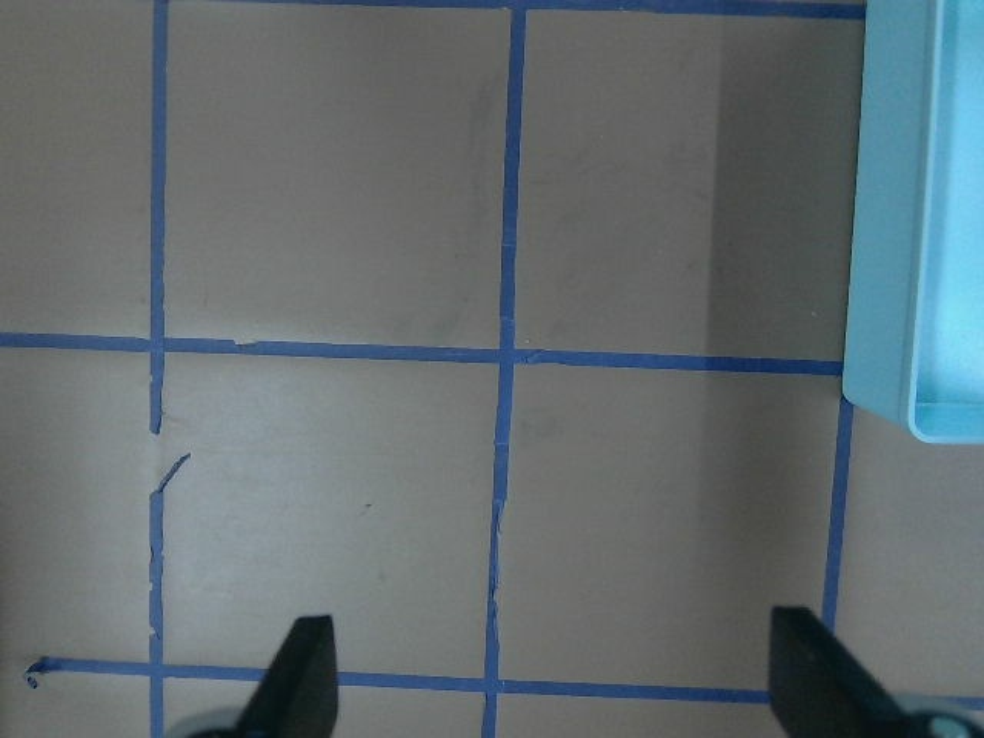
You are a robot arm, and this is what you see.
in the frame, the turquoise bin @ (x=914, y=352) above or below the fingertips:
Above.
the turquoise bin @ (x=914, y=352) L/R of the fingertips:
Right.
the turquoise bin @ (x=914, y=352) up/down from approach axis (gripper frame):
Up: 45 mm.
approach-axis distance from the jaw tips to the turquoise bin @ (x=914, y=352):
240 mm.
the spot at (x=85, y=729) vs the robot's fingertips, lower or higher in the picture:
Lower.
